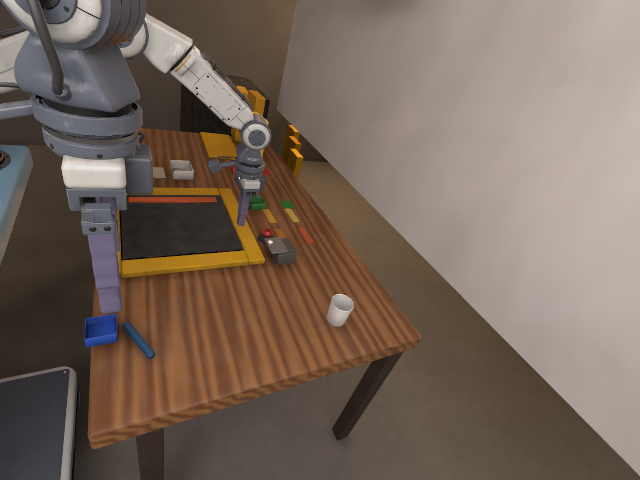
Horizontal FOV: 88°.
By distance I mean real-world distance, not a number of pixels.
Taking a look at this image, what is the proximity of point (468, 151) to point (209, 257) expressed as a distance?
977mm

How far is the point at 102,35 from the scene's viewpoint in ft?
0.672

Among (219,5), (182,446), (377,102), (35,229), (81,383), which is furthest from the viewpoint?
(219,5)

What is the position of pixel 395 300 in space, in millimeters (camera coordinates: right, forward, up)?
(512, 2238, -411)

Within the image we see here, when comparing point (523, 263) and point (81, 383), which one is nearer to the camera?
point (523, 263)

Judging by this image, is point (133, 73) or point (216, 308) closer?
point (216, 308)

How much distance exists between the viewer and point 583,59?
890 millimetres

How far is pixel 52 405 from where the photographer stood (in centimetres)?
104.5

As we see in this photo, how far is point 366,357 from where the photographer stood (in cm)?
91.9

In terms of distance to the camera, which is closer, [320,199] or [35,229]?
[35,229]

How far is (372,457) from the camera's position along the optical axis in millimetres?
1386

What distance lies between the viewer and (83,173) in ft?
0.795

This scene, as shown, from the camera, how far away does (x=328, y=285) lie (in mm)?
1087

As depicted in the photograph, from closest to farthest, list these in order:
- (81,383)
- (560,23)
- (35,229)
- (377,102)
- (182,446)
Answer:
(560,23), (182,446), (81,383), (377,102), (35,229)

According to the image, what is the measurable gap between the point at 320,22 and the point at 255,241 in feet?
5.261

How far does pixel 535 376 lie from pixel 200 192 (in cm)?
217.6

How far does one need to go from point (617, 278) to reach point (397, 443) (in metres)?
1.092

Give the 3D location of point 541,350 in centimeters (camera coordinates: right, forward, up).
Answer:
(69.3, 103.2, -34.6)

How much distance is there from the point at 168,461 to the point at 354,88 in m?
1.856

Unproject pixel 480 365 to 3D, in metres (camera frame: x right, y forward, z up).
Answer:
(0.957, 1.966, -0.748)

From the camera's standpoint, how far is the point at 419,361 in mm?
1868

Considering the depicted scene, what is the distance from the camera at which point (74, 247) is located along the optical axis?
6.143 ft

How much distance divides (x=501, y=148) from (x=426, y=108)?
387mm
